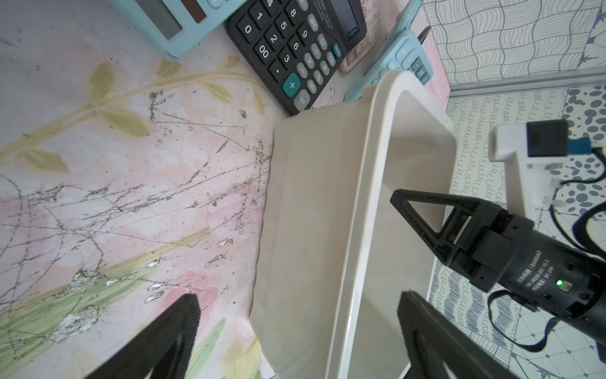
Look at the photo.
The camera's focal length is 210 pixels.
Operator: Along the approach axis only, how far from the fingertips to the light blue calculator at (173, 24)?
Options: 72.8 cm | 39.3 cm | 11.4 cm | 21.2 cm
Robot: 11.4 cm
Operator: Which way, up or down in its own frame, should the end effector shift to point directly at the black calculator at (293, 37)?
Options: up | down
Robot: up
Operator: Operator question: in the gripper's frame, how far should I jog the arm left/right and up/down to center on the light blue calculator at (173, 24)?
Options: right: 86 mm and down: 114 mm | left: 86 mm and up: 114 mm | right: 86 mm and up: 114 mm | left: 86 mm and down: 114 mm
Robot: left: 86 mm and up: 114 mm
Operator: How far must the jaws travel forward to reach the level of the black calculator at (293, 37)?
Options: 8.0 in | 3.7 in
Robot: 8.0 in
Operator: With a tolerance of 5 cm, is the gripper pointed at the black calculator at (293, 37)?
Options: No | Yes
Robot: No
